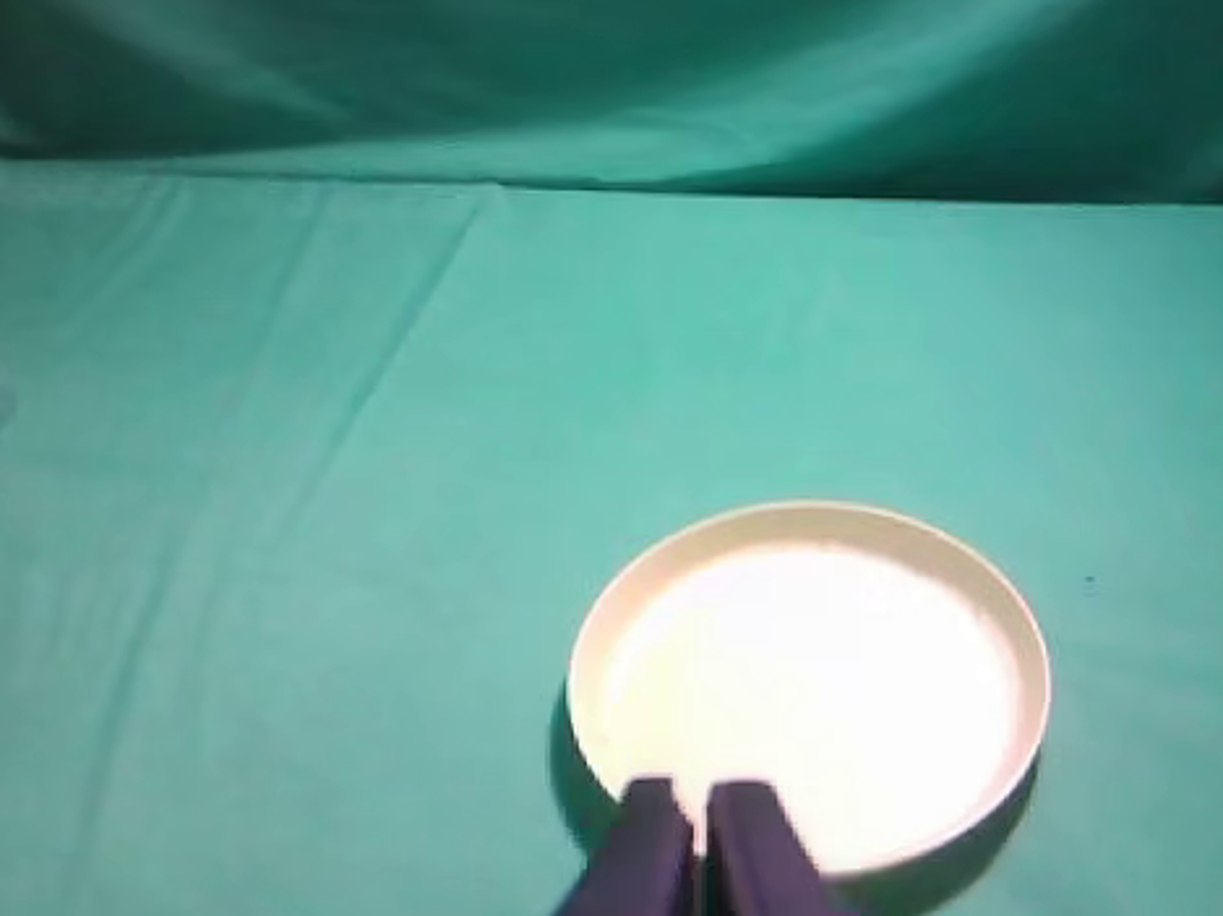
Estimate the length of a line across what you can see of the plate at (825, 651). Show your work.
True size ≈ 18.4 cm
Edge pixels: (581, 628), (1038, 735)
Apparent size = √((1038 - 581)² + (735 - 628)²) = 469 px
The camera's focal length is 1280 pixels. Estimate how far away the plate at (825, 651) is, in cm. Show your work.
Depth = focal length · true size / apparent size = 1280 · 18.4 / 469 = 50.2 cm
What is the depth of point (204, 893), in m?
0.468
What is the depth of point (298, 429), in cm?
68.1
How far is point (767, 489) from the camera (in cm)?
61.1
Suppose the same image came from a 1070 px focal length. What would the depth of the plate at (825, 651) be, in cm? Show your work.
Depth = focal length · true size / apparent size = 1070 · 18.4 / 469 = 42.0 cm
